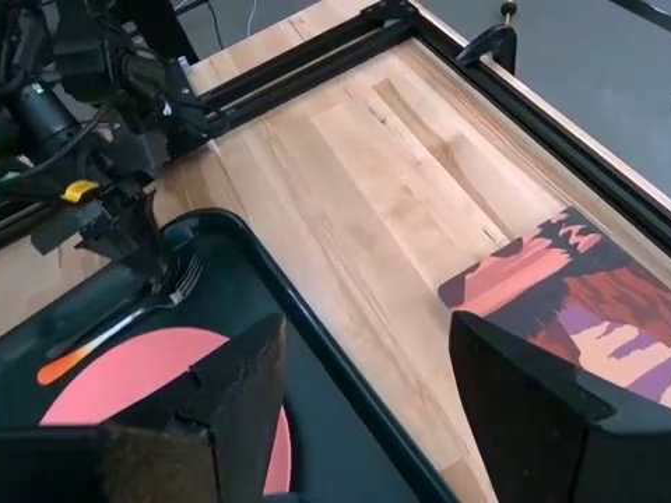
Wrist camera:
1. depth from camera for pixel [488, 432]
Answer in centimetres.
8.6 cm
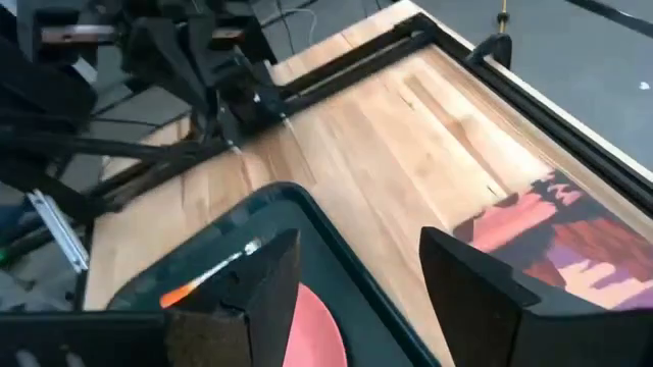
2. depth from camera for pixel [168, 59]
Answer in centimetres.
26.5 cm
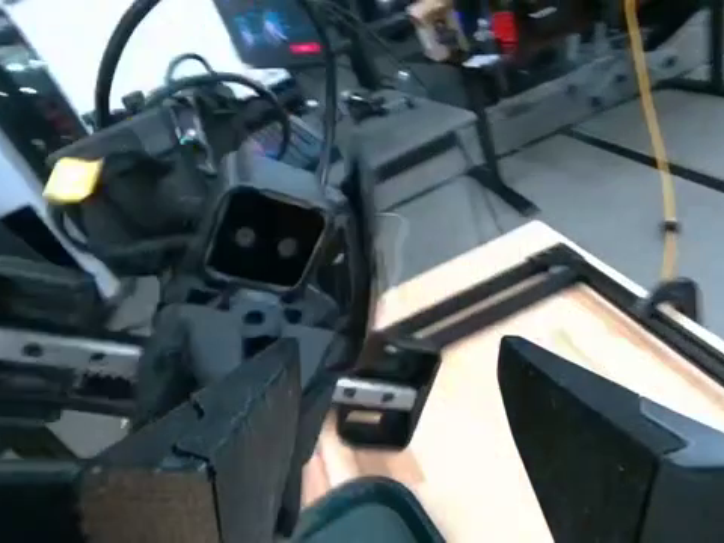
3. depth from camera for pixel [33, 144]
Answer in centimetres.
315.1 cm
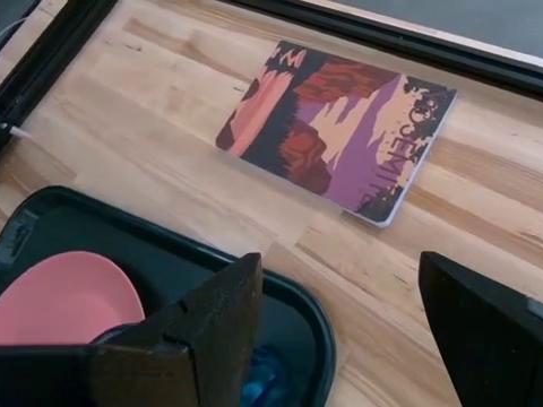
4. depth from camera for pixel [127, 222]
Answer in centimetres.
42.9 cm
